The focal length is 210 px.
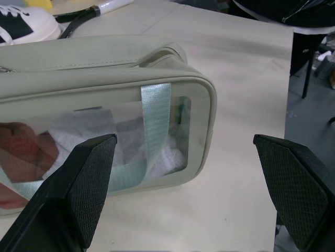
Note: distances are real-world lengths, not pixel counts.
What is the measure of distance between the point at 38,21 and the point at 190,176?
453 mm

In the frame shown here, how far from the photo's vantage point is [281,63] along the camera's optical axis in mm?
487

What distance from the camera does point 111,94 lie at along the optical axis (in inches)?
6.11

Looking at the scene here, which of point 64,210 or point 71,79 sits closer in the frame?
point 64,210

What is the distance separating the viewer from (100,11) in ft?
2.019

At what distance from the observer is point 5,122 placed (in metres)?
0.153

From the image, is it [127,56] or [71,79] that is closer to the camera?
[71,79]

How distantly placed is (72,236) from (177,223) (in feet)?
0.592

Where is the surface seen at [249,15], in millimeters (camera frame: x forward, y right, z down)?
(750, 303, -421)

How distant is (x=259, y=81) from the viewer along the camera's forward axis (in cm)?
42.6

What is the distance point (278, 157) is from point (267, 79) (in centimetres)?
40.8

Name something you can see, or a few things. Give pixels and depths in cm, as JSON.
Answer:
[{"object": "green strap", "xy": [155, 123], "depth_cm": 17.4}]

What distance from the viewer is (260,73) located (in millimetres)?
449

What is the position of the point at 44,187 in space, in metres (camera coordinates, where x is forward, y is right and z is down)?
(0.061, -0.037, 0.018)

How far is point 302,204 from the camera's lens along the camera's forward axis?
0.068 meters

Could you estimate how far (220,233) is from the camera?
0.219 m

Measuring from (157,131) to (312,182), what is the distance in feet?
0.421

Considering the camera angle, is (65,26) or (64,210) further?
(65,26)
